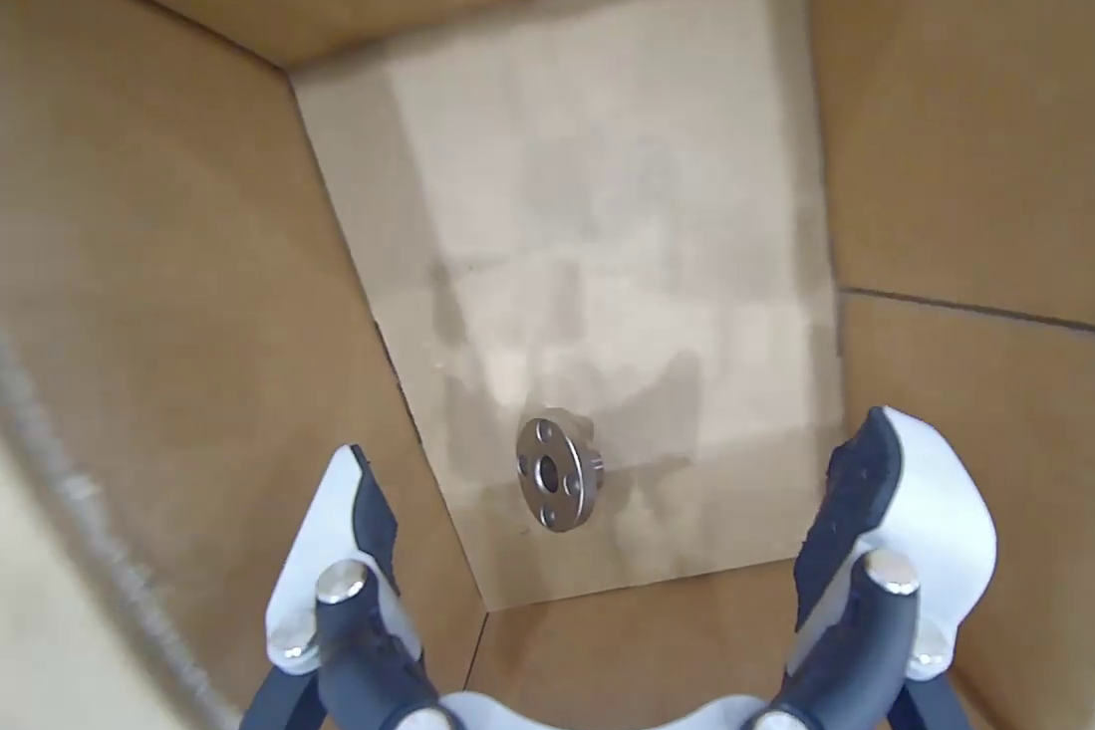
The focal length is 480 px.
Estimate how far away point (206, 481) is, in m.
0.122
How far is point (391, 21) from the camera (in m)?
0.168
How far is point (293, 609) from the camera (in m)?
0.083
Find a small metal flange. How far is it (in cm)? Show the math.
Pixel: (560, 465)
Endpoints: (542, 413), (577, 526)
Apparent size = sqrt((577 - 542)^2 + (526 - 413)^2) = 118 px
True size: about 5.5 cm
Distance from the camera = focal length * true size / apparent size = 480 * 5.5 / 118 = 22.4 cm
